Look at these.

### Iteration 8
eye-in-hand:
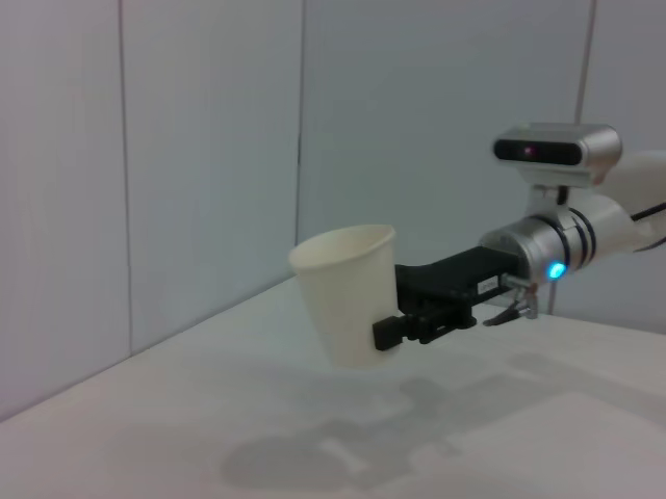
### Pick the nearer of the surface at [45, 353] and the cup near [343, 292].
It's the cup near [343, 292].

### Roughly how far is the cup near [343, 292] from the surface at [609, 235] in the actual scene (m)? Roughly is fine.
It comes to 0.22 metres.

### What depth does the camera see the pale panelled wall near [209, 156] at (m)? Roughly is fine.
Depth: 0.75 metres.


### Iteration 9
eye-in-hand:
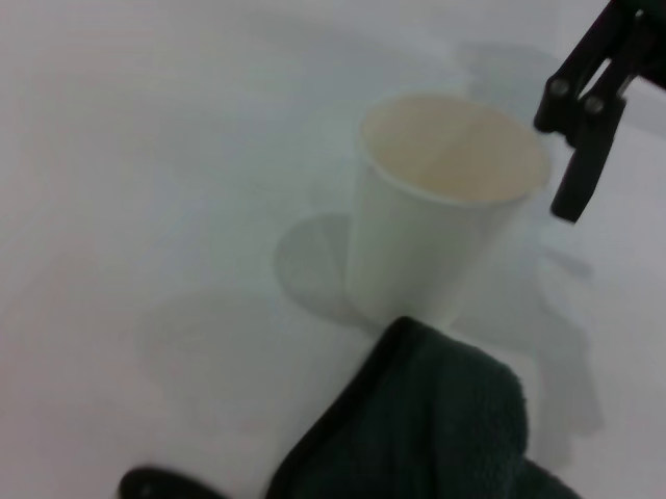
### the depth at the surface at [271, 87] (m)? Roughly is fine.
I'd say 0.39 metres.

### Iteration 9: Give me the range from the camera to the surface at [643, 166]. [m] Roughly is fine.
I'd estimate 0.40 metres.

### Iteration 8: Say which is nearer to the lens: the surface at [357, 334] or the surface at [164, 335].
The surface at [357, 334], I think.

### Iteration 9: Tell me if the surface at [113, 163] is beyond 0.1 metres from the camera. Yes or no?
yes

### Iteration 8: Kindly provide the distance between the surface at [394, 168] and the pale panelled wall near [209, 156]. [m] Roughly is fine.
Roughly 0.29 metres.

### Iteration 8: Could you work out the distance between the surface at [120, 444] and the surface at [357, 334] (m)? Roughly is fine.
Around 0.23 metres.

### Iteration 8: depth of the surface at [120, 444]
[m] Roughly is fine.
Looks like 0.52 metres.

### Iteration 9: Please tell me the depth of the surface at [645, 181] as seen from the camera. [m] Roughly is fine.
0.39 metres or so.

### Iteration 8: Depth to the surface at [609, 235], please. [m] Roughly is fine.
The depth is 0.49 metres.

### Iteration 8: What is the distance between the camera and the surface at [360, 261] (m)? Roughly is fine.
0.41 metres, roughly.

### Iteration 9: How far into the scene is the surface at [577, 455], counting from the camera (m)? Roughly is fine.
Its depth is about 0.24 metres.

